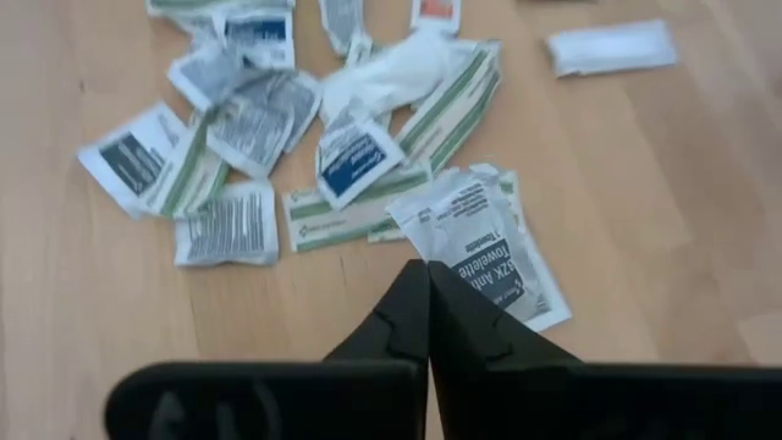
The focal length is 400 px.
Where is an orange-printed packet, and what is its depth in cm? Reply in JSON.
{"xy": [444, 22], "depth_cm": 25.2}
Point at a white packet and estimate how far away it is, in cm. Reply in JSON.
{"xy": [631, 47], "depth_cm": 25.4}
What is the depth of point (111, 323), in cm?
20.4
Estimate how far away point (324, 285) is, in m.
0.211
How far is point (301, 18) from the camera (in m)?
0.254
